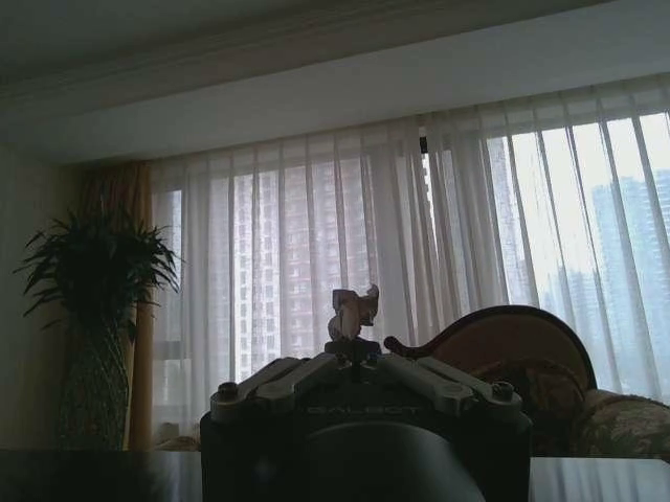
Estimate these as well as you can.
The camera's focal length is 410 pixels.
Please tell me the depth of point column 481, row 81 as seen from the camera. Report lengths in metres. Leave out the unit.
2.169
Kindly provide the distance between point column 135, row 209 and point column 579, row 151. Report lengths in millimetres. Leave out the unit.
2897
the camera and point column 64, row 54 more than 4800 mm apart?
no
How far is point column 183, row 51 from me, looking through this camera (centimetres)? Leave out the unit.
205.4
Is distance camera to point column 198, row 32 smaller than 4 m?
yes
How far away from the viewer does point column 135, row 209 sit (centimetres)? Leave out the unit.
286.8
